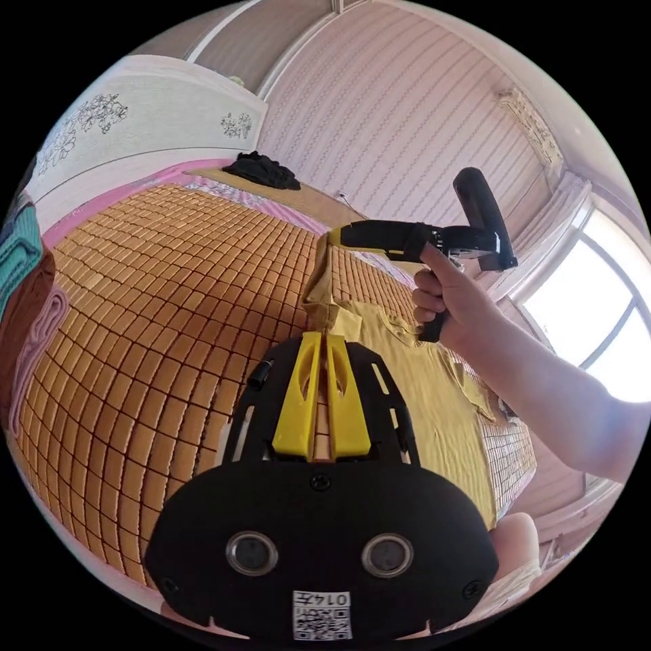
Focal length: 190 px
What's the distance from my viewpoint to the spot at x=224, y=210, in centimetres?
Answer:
approx. 43.4 centimetres
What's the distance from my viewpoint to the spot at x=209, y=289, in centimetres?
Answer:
approx. 25.6 centimetres
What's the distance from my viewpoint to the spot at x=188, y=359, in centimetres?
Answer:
approx. 18.3 centimetres
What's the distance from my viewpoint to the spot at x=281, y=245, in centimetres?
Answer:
approx. 44.1 centimetres
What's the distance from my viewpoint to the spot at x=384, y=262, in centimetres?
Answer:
approx. 78.5 centimetres
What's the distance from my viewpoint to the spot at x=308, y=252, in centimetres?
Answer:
approx. 48.6 centimetres
